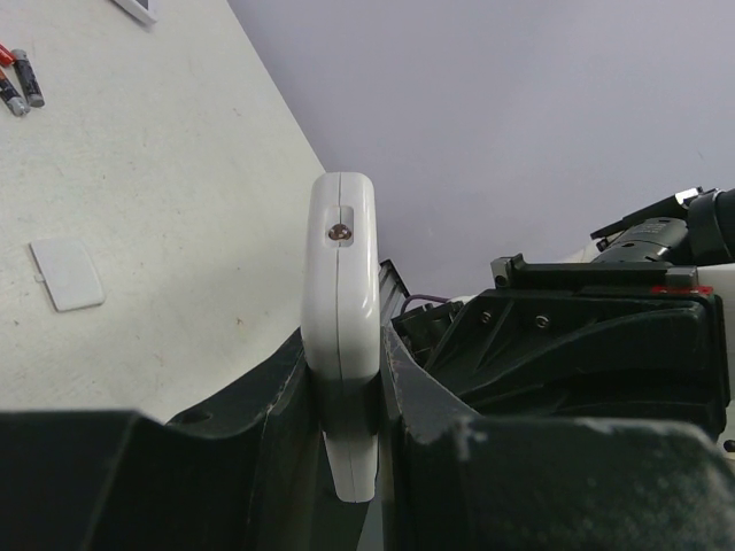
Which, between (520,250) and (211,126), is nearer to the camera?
(211,126)

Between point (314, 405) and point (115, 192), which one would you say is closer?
point (314, 405)

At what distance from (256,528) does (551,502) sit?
4.5cm

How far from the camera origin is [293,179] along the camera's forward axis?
0.658 m

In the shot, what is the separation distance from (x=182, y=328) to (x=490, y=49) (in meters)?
0.606

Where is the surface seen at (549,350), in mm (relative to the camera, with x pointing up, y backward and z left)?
(-28, -179, -73)

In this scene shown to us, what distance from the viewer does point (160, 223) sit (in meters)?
0.389

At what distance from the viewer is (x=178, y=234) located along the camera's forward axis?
403mm

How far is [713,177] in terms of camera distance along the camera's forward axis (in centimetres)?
67.3

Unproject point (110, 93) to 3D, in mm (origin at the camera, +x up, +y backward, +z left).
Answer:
(168, -401, 228)

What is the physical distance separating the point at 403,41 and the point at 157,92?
0.408 metres

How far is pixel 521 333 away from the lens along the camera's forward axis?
0.213 m

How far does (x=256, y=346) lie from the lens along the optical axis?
43.4cm

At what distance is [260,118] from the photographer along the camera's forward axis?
64.5cm

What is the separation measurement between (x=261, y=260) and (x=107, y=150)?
0.185m

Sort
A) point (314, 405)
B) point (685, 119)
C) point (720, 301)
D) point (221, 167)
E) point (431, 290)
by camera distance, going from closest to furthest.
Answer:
point (314, 405) < point (720, 301) < point (221, 167) < point (685, 119) < point (431, 290)

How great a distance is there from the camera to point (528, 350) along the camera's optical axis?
197 mm

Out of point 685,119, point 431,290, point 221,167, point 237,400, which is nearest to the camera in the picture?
point 237,400

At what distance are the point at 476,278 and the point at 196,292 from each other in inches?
21.63

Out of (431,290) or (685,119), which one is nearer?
(685,119)

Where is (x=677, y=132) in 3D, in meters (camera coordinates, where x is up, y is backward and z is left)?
(0.220, -0.663, -0.464)

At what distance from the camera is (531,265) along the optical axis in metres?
0.227

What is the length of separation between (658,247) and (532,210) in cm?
54.1
